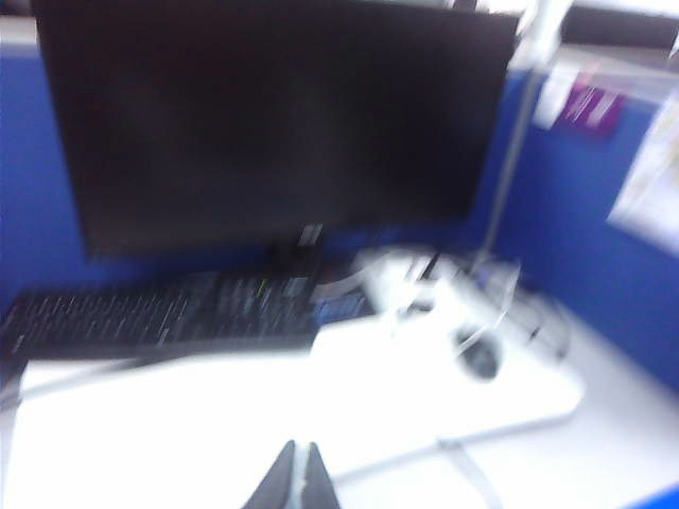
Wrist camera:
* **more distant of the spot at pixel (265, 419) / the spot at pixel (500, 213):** The spot at pixel (500, 213)
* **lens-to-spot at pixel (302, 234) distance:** 75 centimetres
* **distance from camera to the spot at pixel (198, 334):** 69 centimetres
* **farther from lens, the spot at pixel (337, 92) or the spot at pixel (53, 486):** The spot at pixel (337, 92)
